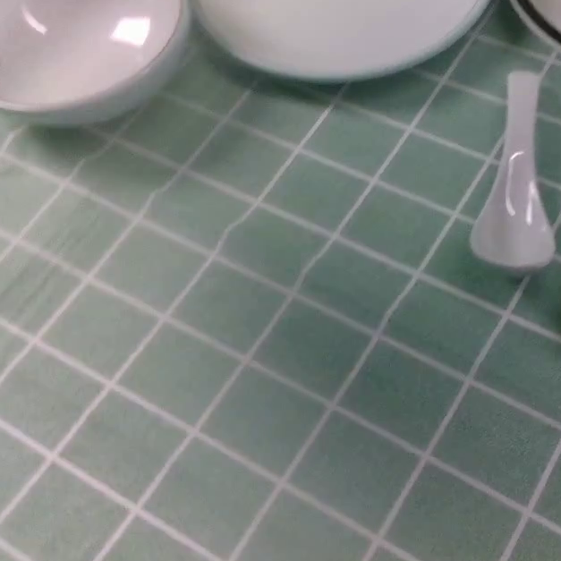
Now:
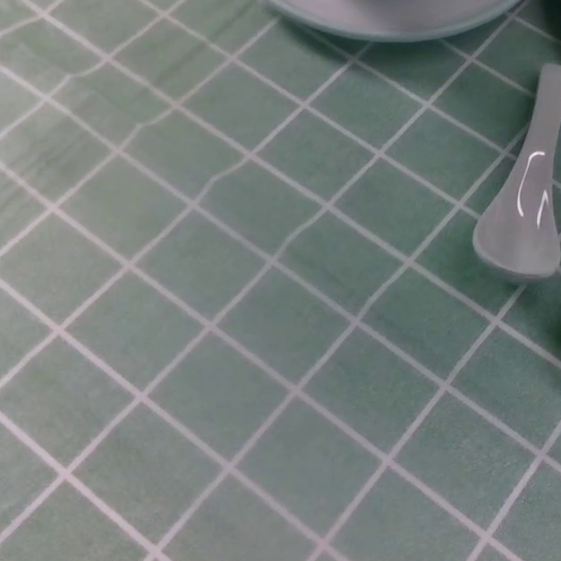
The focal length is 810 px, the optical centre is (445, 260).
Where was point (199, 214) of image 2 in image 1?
[219, 263]
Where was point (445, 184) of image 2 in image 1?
[438, 198]
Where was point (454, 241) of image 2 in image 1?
[456, 247]
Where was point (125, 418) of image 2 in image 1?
[182, 452]
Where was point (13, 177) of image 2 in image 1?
[48, 257]
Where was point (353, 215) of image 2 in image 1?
[359, 240]
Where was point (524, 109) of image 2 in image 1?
[500, 117]
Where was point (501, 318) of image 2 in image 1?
[511, 311]
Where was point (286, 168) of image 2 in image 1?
[292, 208]
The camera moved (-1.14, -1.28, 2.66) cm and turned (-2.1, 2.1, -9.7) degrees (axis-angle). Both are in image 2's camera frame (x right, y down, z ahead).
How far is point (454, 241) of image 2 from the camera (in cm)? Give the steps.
In image 1: (456, 247)
Lens distortion: small
Corrected for the turn = (456, 247) rotated by (2.1, -2.1, 9.7) degrees = (431, 217)
Shift in y = 217 - 241 = -24 px
Pixels from centre = 217 - 260 = -43 px
Depth = (focal length × move down - pixels from centre × move ahead) / shift = (810 × (-1.28) - (-43) × 2.66) / (-24) = (-1036.8 - (-114.38)) / (-24) = -922.42 / (-24) = 38.4 cm
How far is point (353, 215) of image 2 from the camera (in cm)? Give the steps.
In image 1: (359, 240)
Lens distortion: small
Corrected for the turn = (359, 240) rotated by (2.1, -2.1, 9.7) degrees = (336, 193)
Shift in y = 193 - 215 = -22 px
Pixels from centre = 193 - 260 = -67 px
Depth = (focal length × move down - pixels from centre × move ahead) / shift = (810 × (-1.28) - (-67) × 2.66) / (-22) = (-1036.8 - (-178.22)) / (-22) = -858.58 / (-22) = 39.0 cm
